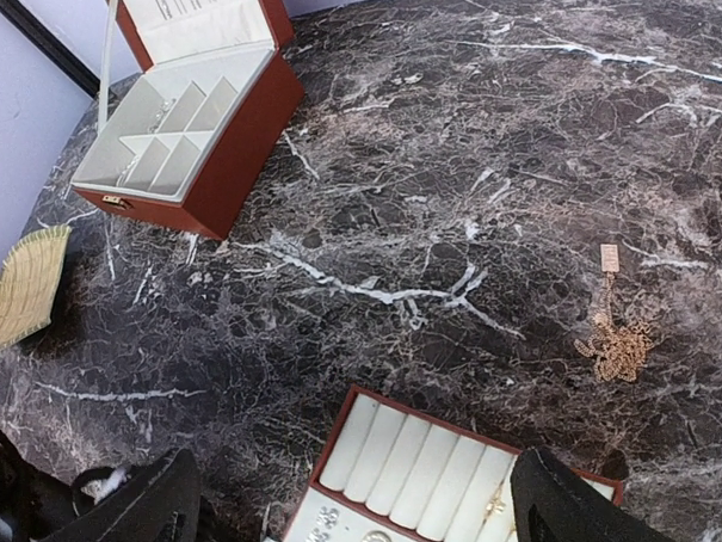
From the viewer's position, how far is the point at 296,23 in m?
0.453

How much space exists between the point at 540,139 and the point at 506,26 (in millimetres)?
150

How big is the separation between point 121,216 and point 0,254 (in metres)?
0.385

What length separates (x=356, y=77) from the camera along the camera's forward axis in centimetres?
36.2

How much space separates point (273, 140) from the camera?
354 millimetres

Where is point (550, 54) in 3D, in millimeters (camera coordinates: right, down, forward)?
(166, -188, 296)

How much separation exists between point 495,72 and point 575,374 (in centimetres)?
24.9

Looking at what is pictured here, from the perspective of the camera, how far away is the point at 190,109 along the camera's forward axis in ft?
1.356

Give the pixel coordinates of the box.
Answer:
(186, 112)

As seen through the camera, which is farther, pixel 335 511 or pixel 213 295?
pixel 213 295

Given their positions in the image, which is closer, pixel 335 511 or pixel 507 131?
pixel 335 511

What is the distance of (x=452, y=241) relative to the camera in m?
0.260

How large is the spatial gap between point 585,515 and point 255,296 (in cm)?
26.5

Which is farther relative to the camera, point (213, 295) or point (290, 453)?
point (213, 295)

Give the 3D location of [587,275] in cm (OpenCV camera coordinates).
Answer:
(13.6, 0.3, 22.0)

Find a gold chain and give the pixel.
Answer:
(615, 346)

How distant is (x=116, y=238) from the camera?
397mm

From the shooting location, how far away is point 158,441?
0.274m

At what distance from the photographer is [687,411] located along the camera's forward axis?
16.7cm
